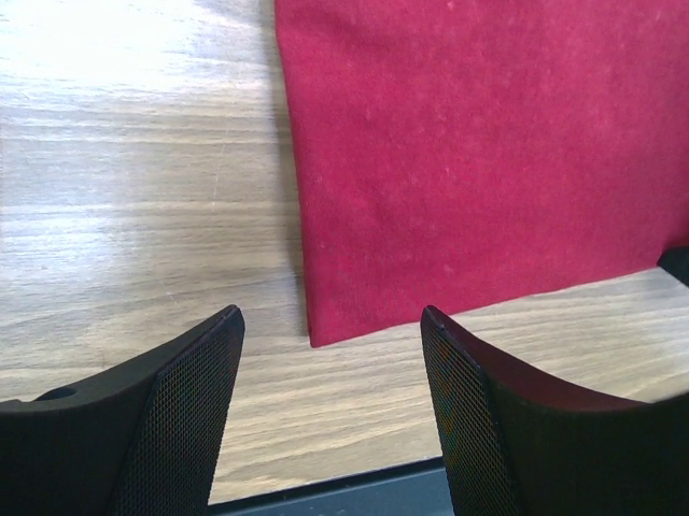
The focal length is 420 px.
Guess how far pixel (29, 247) is from the lens.
15.9 cm
Need the farther of pixel (214, 297) and pixel (325, 16) from the camera.
pixel (214, 297)
Distance of pixel (152, 118) from the lens?
15.7 cm
Find the distance between pixel (490, 243) and the camera.
22.2 cm
Give the 3D distance separating pixel (29, 247) and pixel (152, 118).
6.8 cm
the camera and pixel (361, 46) more than 12 cm apart?
yep
Checking: how far is pixel (325, 16) from pixel (214, 297)?
12.4 cm
what is distance between pixel (140, 277) and pixel (361, 46)
13.1 cm
